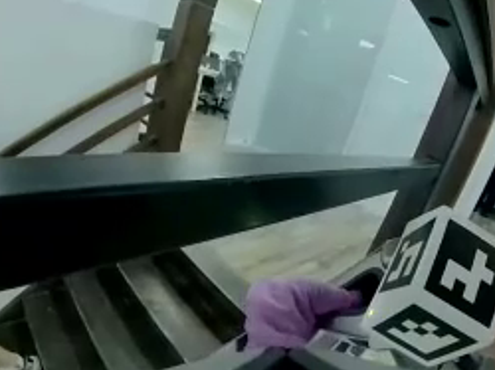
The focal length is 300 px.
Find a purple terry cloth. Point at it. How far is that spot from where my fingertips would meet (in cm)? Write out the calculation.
Where the fingertips would meet: pixel (298, 340), depth ≈ 11.0 cm
Purple terry cloth: pixel (286, 311), depth ≈ 29.4 cm
Ahead = object depth − fingertip depth = 29.4 − 11.0 = 18.4 cm
Right of the fingertips ≈ 0.0 cm
Down from the fingertips ≈ 5.8 cm
Distance = √(ahead² + right² + down²) = √(18.4² + 0.0² + 5.8²) = 19.3 cm
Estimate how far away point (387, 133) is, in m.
2.558
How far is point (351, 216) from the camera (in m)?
2.394
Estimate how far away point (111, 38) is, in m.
1.204
